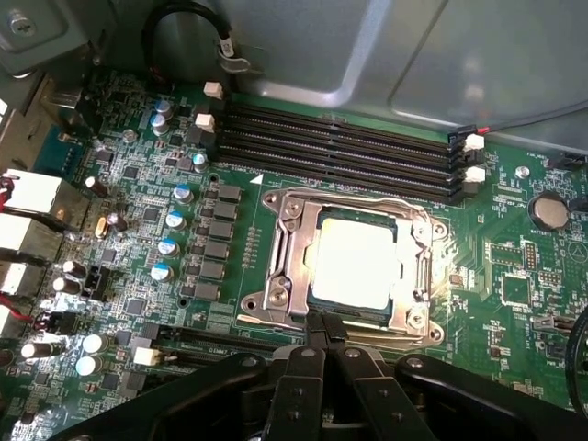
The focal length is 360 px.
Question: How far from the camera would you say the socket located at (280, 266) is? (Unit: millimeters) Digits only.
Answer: 179

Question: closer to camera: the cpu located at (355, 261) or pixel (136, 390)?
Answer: pixel (136, 390)

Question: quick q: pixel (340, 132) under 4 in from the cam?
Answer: Nope

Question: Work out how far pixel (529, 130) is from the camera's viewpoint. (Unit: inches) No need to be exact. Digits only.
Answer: 8

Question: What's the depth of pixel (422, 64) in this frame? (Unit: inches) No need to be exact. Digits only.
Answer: 7

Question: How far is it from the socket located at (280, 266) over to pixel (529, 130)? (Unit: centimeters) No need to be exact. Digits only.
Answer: 16

